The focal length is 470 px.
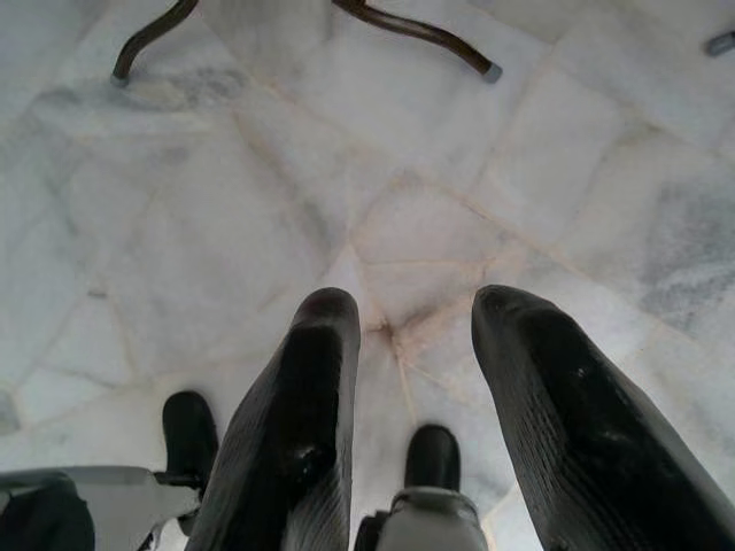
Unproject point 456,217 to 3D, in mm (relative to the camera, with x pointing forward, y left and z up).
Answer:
(692, -134, 82)

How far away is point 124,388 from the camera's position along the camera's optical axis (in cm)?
69.7

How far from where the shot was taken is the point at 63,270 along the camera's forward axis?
749 millimetres

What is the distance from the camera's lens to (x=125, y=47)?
73.4cm

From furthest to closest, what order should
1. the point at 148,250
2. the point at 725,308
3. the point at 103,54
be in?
the point at 103,54 → the point at 148,250 → the point at 725,308

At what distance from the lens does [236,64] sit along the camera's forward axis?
0.789 metres

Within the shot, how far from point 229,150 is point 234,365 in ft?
1.132

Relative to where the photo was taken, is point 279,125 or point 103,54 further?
point 103,54

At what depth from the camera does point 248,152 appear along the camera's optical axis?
29.56 inches

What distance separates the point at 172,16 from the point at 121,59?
156 millimetres

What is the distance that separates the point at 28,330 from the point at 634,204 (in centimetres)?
95.0

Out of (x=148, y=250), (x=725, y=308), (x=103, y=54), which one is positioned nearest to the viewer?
(x=725, y=308)

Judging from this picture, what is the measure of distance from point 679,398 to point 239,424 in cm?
72.4

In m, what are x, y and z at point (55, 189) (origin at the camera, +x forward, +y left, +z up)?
(0.789, 0.533, 0.141)

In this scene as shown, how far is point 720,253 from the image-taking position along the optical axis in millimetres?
646

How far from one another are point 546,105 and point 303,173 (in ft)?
1.283

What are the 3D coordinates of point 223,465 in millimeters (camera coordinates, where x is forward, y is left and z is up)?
(61, 19, -26)

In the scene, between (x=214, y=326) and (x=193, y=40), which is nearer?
(x=214, y=326)

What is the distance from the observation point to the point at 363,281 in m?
0.691

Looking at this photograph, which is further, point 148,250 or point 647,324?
point 148,250

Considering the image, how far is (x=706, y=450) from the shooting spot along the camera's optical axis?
60.8 cm

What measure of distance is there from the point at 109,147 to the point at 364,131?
1.453ft

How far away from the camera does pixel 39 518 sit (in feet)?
1.046
